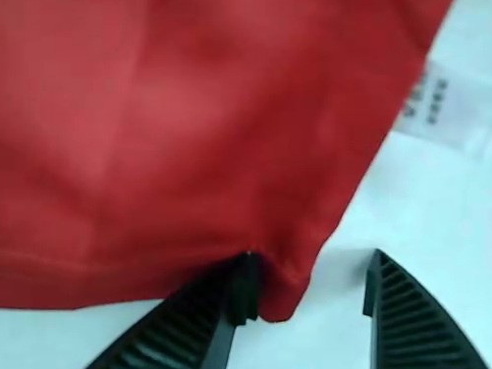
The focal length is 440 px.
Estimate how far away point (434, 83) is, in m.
0.110
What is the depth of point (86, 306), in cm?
13.3
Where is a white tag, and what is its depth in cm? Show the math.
Location: (454, 110)
Edges: (441, 143), (464, 75)
Apparent size = √((464 - 441)² + (143 - 75)²) = 72 px
Physical size ≈ 1.7 cm
Depth = focal length × physical size / apparent size = 440 × 1.7 / 72 = 10.4 cm
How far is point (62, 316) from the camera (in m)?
0.134
